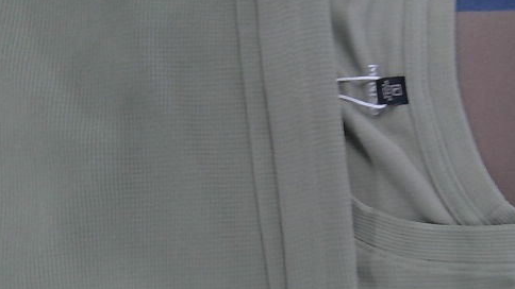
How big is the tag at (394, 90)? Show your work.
Physical size ≈ 1.5 cm
Edges: (376, 92), (406, 89)
Apparent size = √((406 - 376)² + (92 - 89)²) = 30 px
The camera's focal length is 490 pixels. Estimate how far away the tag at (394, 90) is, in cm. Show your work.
Depth = focal length · physical size / apparent size = 490 · 1.5 / 30 = 24.5 cm
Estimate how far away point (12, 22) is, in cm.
25.5
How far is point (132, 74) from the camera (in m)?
0.253
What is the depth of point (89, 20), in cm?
25.4
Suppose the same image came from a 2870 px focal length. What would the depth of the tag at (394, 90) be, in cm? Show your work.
Depth = focal length · physical size / apparent size = 2870 · 1.5 / 30 = 143.5 cm
